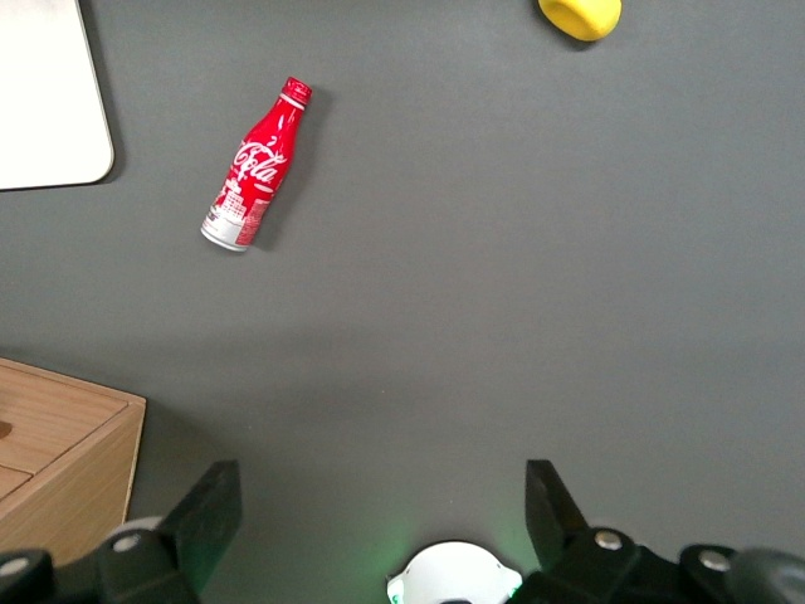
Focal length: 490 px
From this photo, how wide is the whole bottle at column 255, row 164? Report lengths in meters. Roughly 0.052 m.
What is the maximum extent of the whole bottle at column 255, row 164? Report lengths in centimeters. It's about 18.7 cm long.
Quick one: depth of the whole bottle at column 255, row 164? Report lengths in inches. Maybe 19.1 in.
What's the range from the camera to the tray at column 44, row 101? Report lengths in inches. It's roughly 20.3 in from the lens.
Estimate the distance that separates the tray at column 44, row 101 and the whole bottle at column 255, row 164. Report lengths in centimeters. Around 25.1 cm, point to point.
